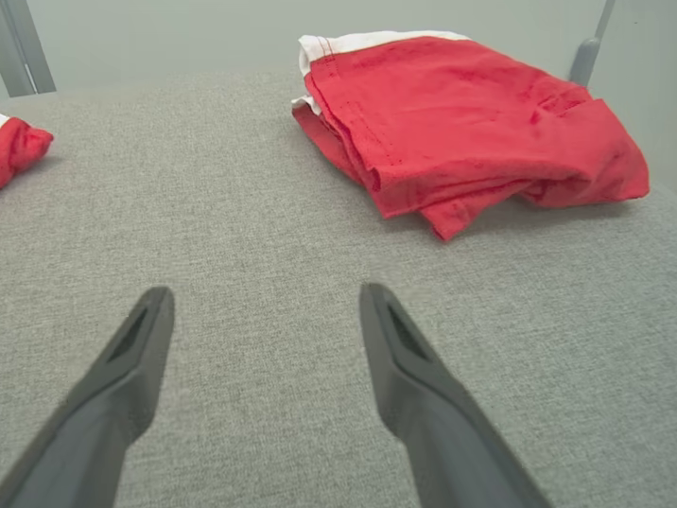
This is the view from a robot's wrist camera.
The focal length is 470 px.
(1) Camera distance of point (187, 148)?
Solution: 0.305 meters.
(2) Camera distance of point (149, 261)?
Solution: 0.223 meters.
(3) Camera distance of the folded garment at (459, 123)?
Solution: 0.276 meters.
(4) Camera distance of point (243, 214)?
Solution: 0.255 meters.
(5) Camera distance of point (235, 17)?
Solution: 0.720 meters.
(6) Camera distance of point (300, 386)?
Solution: 0.186 meters.
